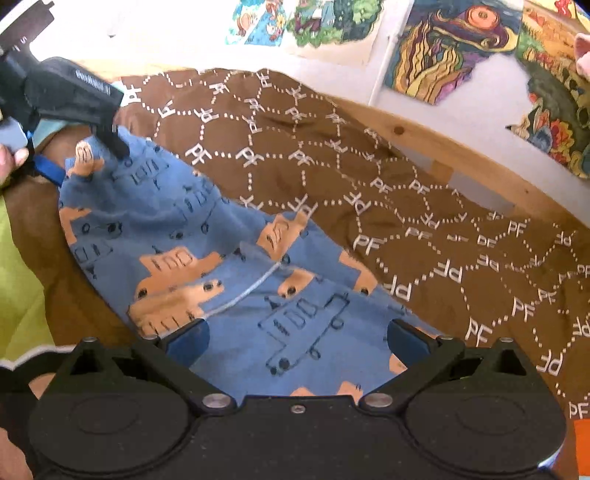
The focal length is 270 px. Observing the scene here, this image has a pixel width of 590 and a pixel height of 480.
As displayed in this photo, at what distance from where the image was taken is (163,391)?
0.05m

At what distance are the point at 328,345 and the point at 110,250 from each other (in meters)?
0.19

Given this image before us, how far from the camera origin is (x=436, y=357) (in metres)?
0.07

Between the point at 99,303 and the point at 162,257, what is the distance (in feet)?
0.23

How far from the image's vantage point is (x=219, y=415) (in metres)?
0.05

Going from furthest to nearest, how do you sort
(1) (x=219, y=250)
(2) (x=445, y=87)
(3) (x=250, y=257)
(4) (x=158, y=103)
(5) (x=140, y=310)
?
(2) (x=445, y=87), (4) (x=158, y=103), (1) (x=219, y=250), (3) (x=250, y=257), (5) (x=140, y=310)

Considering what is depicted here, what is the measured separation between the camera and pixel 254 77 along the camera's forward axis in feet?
1.38

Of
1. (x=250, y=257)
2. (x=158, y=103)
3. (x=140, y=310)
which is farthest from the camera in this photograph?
(x=158, y=103)

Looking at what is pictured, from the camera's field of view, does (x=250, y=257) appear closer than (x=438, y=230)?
Yes

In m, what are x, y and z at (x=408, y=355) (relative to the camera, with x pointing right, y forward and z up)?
(0.046, 0.103, -0.042)

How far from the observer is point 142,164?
0.834 ft

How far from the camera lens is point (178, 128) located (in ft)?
1.06

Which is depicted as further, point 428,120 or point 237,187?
point 428,120

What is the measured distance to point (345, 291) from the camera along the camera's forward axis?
22.1cm

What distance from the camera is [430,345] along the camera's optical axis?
86 mm

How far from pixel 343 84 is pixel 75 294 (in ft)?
2.14

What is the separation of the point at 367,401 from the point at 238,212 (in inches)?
9.32

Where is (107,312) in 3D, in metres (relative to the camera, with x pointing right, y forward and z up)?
(-0.137, 0.160, -0.042)

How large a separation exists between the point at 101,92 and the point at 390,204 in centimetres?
37.8

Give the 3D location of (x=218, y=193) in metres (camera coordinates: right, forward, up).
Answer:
(-0.080, 0.264, 0.061)

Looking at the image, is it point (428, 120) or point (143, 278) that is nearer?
point (143, 278)

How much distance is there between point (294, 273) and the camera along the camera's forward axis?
227mm

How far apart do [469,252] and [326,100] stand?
0.39m
